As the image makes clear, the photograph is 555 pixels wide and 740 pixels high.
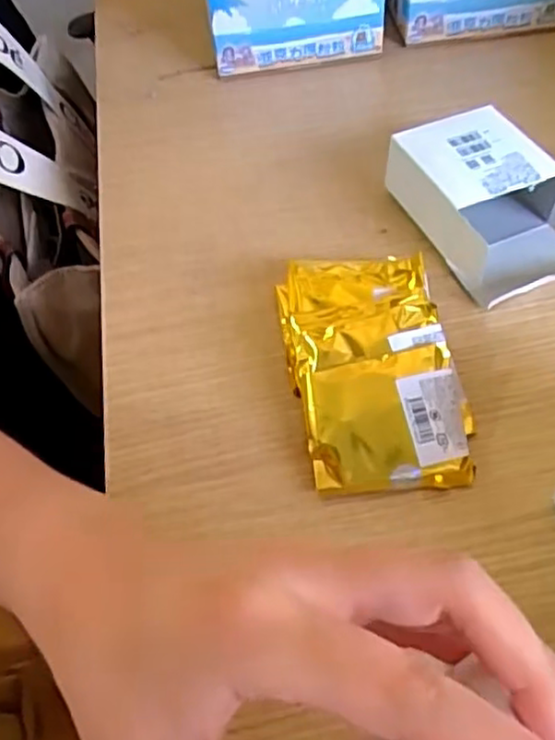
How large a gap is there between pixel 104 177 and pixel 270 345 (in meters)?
0.20

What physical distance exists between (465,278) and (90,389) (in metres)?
0.32

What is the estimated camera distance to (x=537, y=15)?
0.53 m

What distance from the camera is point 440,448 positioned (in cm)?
32.5

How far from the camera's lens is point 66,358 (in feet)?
1.83

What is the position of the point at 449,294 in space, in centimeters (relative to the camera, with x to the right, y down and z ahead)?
(10.1, -4.6, 39.7)

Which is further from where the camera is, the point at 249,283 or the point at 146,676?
the point at 249,283

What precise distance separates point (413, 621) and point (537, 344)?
234 millimetres

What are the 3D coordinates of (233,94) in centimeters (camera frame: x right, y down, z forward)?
(-3.6, -22.5, 52.9)

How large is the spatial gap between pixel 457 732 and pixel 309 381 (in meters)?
0.20

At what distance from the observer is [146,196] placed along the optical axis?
463 mm

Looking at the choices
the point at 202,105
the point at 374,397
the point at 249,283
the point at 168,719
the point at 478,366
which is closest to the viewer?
the point at 168,719

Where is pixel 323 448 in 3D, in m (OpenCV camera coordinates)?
(0.022, 0.036, 0.329)

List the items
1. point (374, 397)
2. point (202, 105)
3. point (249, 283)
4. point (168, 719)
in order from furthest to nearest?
point (202, 105)
point (249, 283)
point (374, 397)
point (168, 719)

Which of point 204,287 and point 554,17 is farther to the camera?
point 554,17

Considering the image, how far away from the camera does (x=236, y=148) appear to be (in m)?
0.49

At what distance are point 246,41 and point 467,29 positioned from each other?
18.7cm

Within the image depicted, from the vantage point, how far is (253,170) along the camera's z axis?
472mm

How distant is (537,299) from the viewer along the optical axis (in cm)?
38.9

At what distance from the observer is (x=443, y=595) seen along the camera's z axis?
17.6 cm

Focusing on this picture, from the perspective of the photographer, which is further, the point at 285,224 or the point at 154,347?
the point at 285,224

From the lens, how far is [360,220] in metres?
0.43

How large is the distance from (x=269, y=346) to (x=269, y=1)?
0.28 m
